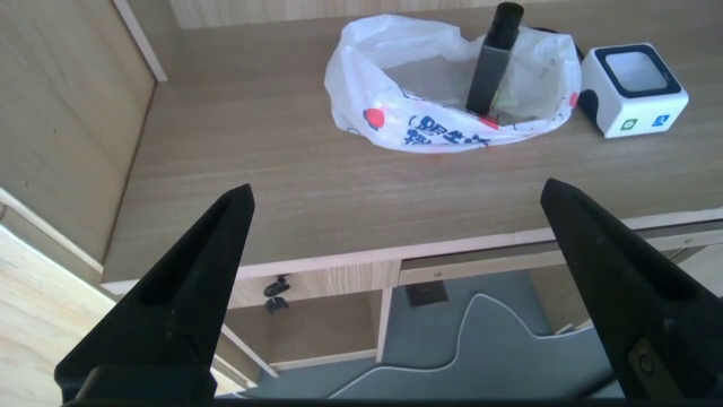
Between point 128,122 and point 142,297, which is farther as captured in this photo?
point 128,122

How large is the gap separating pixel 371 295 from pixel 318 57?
53.8cm

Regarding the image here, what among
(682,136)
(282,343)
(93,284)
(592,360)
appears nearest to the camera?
(93,284)

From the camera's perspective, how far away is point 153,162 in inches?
18.04

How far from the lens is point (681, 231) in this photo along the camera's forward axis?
470 millimetres

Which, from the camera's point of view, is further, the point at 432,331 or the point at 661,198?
the point at 432,331

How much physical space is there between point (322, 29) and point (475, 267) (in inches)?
17.95

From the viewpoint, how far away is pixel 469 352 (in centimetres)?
100.8

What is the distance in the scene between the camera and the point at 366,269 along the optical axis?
17.97 inches

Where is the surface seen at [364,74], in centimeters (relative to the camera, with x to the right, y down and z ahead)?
(0.7, -15.9, 41.4)

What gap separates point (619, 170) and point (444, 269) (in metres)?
0.252

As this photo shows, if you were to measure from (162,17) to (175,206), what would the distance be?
1.075 ft

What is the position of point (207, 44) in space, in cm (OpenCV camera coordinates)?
(-24.2, -27.6, 59.3)

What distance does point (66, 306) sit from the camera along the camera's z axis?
406 millimetres

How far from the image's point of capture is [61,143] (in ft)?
1.130

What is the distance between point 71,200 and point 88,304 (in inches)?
5.03

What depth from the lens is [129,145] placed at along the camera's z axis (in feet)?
1.501

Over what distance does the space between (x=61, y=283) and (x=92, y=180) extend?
0.345ft

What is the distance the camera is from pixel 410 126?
40.9 centimetres

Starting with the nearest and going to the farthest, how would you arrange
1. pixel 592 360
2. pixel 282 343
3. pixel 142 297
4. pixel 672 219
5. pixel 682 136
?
1. pixel 142 297
2. pixel 672 219
3. pixel 682 136
4. pixel 282 343
5. pixel 592 360

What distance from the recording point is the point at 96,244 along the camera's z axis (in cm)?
38.0

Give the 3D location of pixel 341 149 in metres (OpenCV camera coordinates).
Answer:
(-0.021, -0.084, 0.471)

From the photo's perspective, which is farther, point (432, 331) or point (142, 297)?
point (432, 331)
